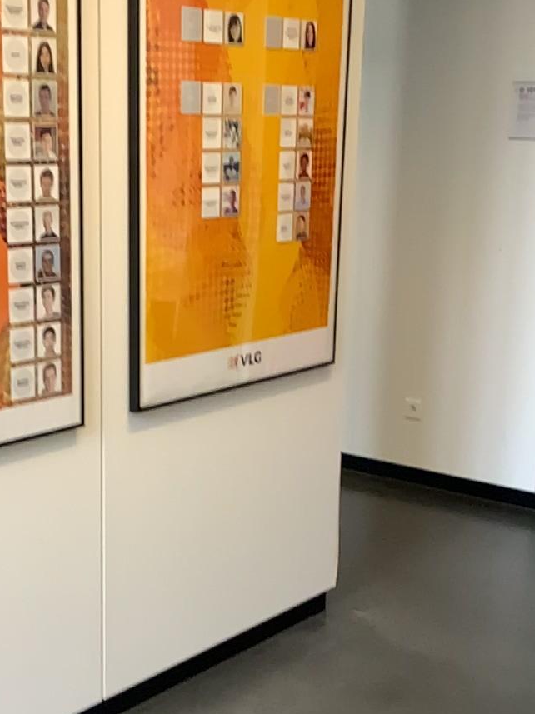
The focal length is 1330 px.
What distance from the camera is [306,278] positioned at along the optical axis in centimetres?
388

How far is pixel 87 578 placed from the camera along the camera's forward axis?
333cm

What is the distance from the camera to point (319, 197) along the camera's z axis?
3.83 metres

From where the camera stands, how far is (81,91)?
10.1 ft

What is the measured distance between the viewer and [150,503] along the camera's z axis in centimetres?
352

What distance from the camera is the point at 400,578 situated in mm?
4620

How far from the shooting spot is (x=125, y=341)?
11.0ft
